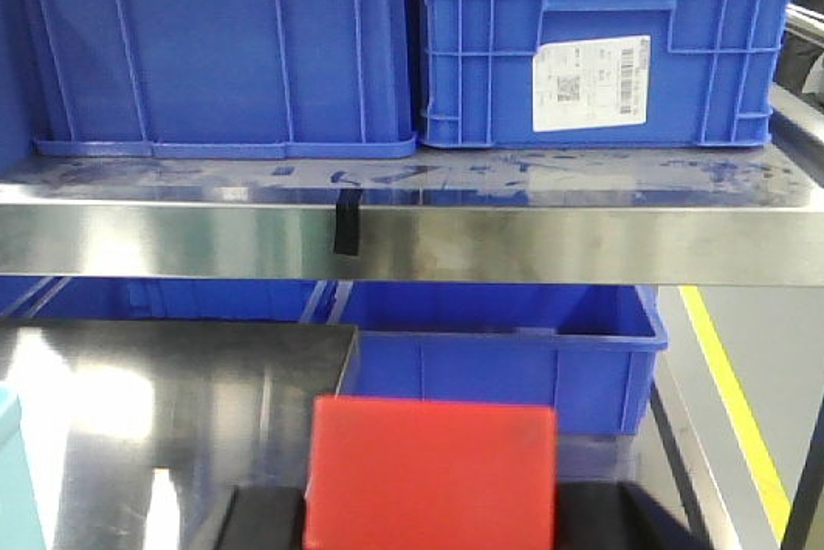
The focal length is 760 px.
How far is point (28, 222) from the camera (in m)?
0.554
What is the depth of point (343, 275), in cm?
55.9
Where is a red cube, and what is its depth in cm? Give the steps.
Location: (429, 530)
Edge pixels: (306, 520), (552, 533)
Apparent size = √((552 - 306)² + (533 - 520)²) = 246 px
Actual size ≈ 3.3 cm
Distance from the camera = focal length · actual size / apparent size = 760 · 3.3 / 246 = 10.2 cm
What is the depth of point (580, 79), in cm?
67.1
